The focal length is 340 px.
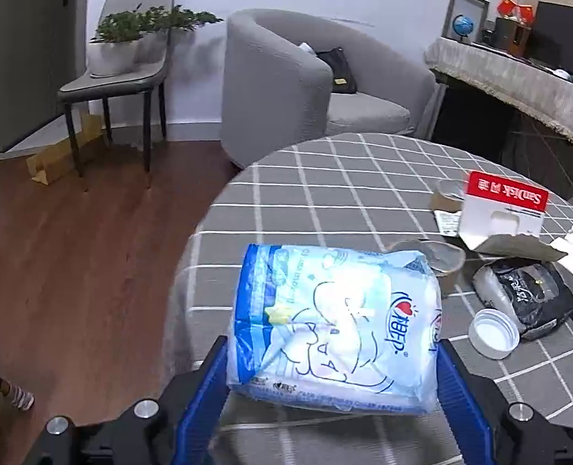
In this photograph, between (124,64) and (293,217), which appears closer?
(293,217)

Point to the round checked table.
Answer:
(346, 182)

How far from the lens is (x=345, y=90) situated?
1.265m

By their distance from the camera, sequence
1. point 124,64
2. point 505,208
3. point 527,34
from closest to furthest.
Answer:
point 505,208 → point 124,64 → point 527,34

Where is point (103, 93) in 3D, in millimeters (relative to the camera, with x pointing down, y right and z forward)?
(-504, -674, 1014)

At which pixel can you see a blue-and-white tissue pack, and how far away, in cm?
[332, 325], 10.2 cm

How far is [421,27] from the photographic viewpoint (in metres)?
1.383

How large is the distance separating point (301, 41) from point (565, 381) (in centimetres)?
145.9

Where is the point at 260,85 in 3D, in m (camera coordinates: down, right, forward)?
(-0.442, -0.087, 0.948)

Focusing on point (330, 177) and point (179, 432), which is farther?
point (330, 177)

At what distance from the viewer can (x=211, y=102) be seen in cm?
156.2

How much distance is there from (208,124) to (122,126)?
46.0 centimetres

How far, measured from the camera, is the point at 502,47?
4.195ft

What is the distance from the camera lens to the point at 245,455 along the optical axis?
0.110 meters

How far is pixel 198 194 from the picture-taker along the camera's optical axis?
124.1 centimetres

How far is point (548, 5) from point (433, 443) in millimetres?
1975

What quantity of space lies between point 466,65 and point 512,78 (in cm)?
30.1

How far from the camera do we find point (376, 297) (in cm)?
10.5

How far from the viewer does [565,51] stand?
38.65 inches
